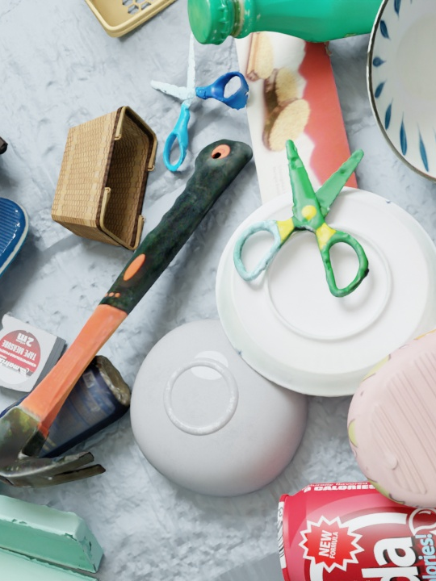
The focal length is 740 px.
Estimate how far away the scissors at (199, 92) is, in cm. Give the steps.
Edge pixels: (241, 73), (165, 165)
Actual span parallel to the image plane: about 10.4 cm
Apparent span = sqrt((241 - 165)^2 + (165 - 73)^2) = 119 px
Depth = focal length * actual span / apparent span = 740 * 10.4 / 119 = 64.7 cm
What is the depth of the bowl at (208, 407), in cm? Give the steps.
Edge pixels: (145, 356), (281, 473)
Actual span parallel to the image plane: about 13.2 cm
Apparent span = sqrt((281 - 145)^2 + (473 - 356)^2) = 179 px
Depth = focal length * actual span / apparent span = 740 * 13.2 / 179 = 54.6 cm
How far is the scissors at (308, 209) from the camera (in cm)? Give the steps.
Edge pixels: (351, 154), (351, 292)
Actual span parallel to the image plane: about 9.8 cm
Apparent span = 292 - 154 = 138 px
Depth = focal length * actual span / apparent span = 740 * 9.8 / 138 = 52.6 cm
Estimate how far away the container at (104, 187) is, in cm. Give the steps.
Edge pixels: (123, 106), (94, 240)
Actual span parallel to the image plane: about 12.0 cm
Apparent span = sqrt((123 - 94)^2 + (240 - 106)^2) = 137 px
Depth = focal length * actual span / apparent span = 740 * 12.0 / 137 = 64.8 cm
